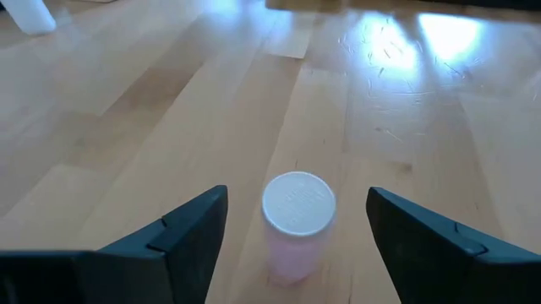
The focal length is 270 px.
Question: Which sits closer to the camera, the surface at (431, 12) or the pink medicine bottle at (296, 228), in this frame?
Answer: the pink medicine bottle at (296, 228)

Question: For this image, is the surface at (100, 244) less than 30 centimetres away from the camera?
Answer: yes

Question: Please determine how far apart the surface at (412, 56) and the pink medicine bottle at (296, 228) are. Report lengths in centimetres. Roughly is fine. Spell it out.
Answer: twenty-seven centimetres

Question: Which of the surface at (412, 56) and the surface at (332, 241) is at the front, depth-wise?
Answer: the surface at (332, 241)

Question: Depth order question: does the surface at (35, 248) come after the surface at (422, 49) going away from the camera?
Answer: no

Question: Report the depth value at the surface at (413, 124). Report lengths in centimetres. Roughly is fine. Spell it out.
Answer: twenty-one centimetres

